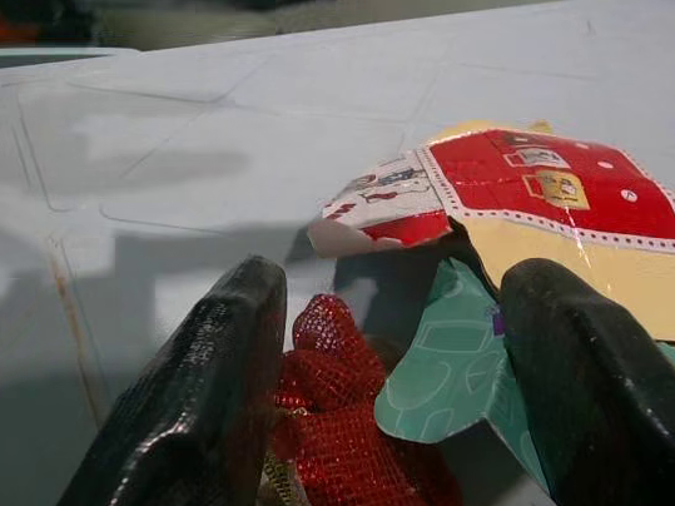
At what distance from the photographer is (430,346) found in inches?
4.43

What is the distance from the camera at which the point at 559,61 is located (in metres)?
0.376

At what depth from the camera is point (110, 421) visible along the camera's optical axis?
63mm

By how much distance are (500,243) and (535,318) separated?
57 millimetres

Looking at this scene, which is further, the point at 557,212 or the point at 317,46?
the point at 317,46

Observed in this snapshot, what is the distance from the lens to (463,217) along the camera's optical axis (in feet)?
0.474

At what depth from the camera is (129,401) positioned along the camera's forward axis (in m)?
0.064

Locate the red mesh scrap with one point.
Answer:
(357, 485)

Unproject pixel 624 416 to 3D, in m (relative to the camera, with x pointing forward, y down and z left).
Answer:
(0.059, 0.019, -0.034)

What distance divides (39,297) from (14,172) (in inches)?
3.41

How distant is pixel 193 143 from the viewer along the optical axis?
0.830ft

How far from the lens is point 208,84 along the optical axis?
308 millimetres

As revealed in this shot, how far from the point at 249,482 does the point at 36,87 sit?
29.4cm

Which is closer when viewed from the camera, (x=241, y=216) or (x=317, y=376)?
(x=317, y=376)

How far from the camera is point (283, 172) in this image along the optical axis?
23.5cm

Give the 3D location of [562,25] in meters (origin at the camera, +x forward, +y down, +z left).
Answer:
(0.454, -0.208, -0.206)

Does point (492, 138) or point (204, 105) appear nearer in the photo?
point (492, 138)

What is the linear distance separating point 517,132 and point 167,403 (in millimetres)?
193
